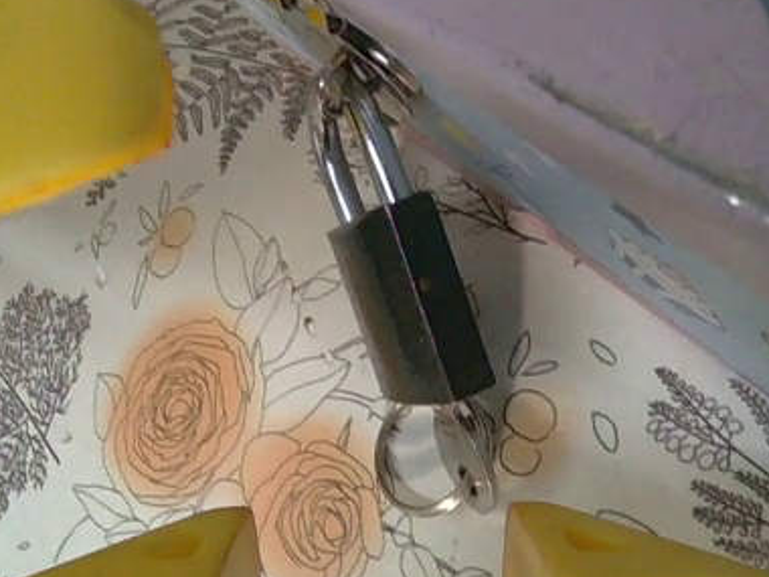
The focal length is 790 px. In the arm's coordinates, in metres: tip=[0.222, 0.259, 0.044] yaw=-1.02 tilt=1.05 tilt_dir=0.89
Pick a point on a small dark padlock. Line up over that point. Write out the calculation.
Small dark padlock: at (411, 294)
Going straight down, the gripper lands at: (489, 574)
Error right in the image ≈ 0.004 m
Error up in the image ≈ 0.033 m
Image right, in the arm's axes = (cos(yaw), sin(yaw)) = (cos(-1.02), sin(-1.02)) = (0.523, -0.852)
Image up, in the arm's axes = (-sin(yaw), cos(yaw)) = (0.852, 0.523)
Move = error right × image right + error up × image up = 0.004 × (0.523, -0.852) + 0.033 × (0.852, 0.523) = (0.030, 0.014) m
New position = tip + move = (0.222, 0.259) + (0.030, 0.014) = (0.252, 0.273) m
Distance to move = √(0.030² + 0.014²) = 0.033 m
Lined up before moving (within 0.02 m)? 0.033 ≥ 0.02, so no
